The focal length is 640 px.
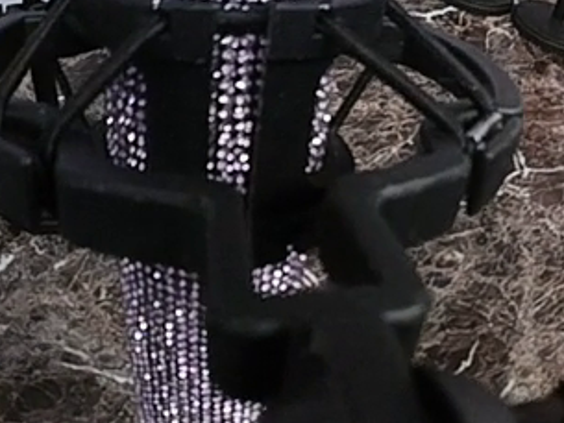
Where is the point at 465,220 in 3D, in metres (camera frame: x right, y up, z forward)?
(0.140, -0.007, 0.474)

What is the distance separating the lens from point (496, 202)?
49.1 centimetres

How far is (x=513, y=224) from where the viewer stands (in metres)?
0.477

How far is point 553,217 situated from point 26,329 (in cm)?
40.6

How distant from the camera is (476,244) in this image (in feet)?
1.505

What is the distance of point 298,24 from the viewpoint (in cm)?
9.0

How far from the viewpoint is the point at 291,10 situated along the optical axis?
88 mm

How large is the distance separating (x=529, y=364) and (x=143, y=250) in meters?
0.371

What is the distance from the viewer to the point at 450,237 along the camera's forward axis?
1.517 ft

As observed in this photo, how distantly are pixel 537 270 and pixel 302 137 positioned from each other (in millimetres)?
397

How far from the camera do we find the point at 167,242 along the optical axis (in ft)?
0.268

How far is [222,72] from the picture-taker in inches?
3.62

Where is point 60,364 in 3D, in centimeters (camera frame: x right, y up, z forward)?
(-13.6, -9.3, 36.5)

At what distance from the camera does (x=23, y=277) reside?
0.404 meters

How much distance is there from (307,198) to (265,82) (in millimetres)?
24

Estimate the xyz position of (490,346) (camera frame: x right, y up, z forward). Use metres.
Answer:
(0.139, -0.089, 0.400)
